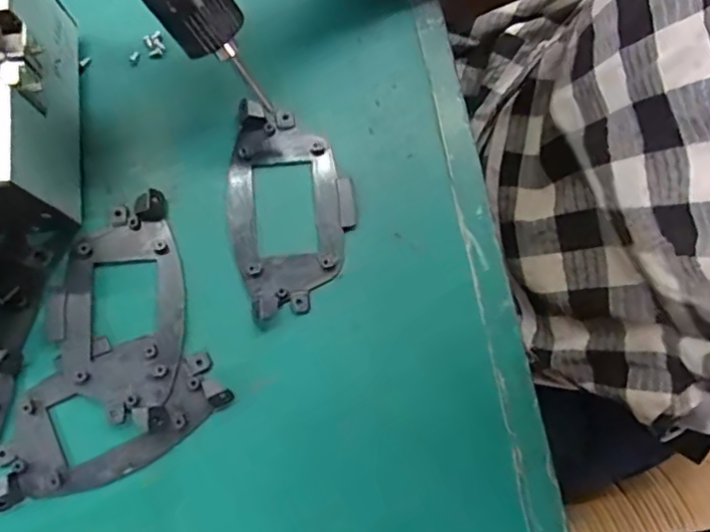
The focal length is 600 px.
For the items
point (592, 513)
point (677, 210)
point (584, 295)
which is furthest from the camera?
point (592, 513)

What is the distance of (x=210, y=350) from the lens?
0.32 metres

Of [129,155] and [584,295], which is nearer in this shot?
[129,155]

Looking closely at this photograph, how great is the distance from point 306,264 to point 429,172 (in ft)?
0.30

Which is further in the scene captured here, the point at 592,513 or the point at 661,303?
the point at 592,513

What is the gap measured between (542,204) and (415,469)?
0.23 meters

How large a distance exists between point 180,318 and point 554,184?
0.28 m

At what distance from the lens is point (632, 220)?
13.86 inches

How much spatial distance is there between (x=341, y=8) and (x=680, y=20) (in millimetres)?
192

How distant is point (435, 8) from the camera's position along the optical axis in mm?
368

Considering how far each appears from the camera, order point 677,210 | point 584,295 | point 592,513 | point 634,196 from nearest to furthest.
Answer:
point 677,210 → point 634,196 → point 584,295 → point 592,513

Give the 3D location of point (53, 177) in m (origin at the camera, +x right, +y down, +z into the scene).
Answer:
(-0.168, -0.049, 0.333)

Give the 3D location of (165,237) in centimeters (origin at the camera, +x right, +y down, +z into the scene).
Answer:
(-10.7, -1.6, 33.4)

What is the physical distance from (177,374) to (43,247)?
0.10m

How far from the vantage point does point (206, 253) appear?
33.4 cm

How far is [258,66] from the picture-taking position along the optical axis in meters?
0.36

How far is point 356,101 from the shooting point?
1.167ft

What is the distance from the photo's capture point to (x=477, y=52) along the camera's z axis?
0.56 metres

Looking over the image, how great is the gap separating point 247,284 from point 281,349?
4.0 cm

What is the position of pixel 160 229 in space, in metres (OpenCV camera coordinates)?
(-0.109, -0.020, 0.335)

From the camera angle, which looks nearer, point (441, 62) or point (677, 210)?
point (677, 210)

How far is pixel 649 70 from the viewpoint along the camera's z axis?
0.984ft

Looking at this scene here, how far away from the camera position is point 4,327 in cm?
32.0
